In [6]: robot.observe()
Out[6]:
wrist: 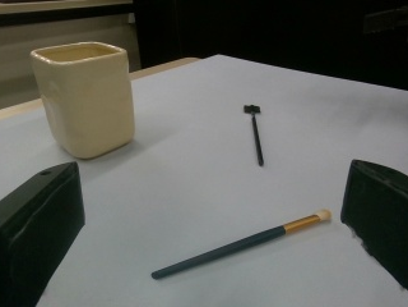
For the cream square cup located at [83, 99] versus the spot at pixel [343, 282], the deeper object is the cream square cup located at [83, 99].
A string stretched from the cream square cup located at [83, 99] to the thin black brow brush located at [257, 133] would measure 216mm.
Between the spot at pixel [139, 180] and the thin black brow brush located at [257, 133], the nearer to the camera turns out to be the spot at pixel [139, 180].
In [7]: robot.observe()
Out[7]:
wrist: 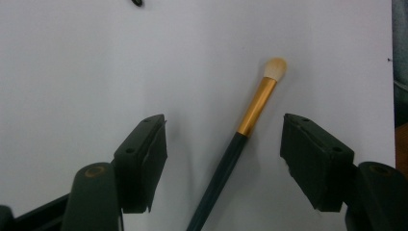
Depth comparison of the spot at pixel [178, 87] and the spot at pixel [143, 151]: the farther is the spot at pixel [178, 87].
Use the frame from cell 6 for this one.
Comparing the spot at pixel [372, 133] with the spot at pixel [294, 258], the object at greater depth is the spot at pixel [372, 133].
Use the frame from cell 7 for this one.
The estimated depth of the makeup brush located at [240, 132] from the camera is 116mm.
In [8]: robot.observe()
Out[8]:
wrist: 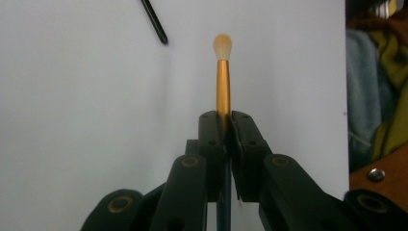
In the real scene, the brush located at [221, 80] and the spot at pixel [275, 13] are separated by 131mm, point to point.
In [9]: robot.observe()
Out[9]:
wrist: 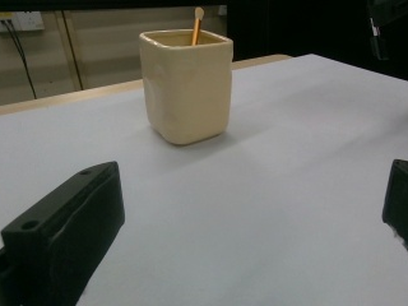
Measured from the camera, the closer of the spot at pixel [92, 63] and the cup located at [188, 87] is the cup located at [188, 87].
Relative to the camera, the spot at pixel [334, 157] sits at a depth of 304mm.
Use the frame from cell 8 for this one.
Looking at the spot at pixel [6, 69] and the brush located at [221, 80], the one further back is the spot at pixel [6, 69].
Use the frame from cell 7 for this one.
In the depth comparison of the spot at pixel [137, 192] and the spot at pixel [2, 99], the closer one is the spot at pixel [137, 192].
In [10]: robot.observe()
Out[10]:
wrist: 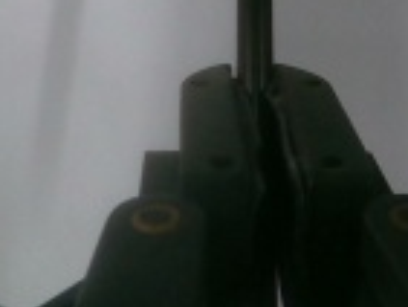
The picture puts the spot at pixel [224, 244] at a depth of 78mm.
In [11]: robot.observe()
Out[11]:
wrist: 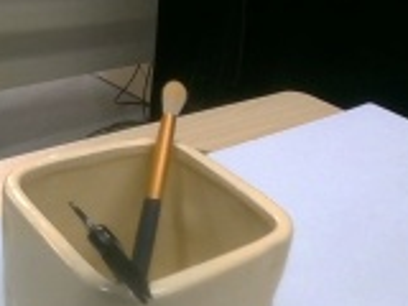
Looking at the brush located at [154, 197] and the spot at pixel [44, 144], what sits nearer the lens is the brush located at [154, 197].
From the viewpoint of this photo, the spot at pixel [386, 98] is 1194mm away.
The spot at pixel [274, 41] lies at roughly 1431mm from the camera.
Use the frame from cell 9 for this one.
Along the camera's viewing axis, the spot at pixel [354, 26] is 1026mm out.
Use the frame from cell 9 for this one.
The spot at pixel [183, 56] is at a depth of 259mm.
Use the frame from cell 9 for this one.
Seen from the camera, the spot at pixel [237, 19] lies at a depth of 1411mm.
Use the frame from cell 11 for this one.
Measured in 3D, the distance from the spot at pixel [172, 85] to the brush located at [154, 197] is 47mm.
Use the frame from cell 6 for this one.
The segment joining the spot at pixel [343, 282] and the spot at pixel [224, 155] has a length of 172mm.
